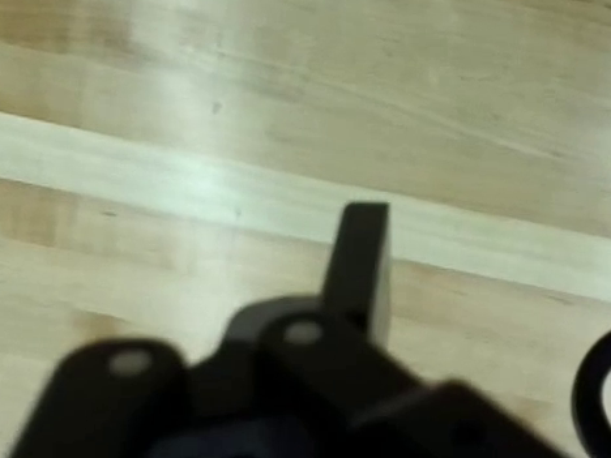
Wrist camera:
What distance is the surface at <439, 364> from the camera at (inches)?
15.1
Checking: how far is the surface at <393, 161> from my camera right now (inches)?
13.3
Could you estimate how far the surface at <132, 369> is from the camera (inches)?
4.3
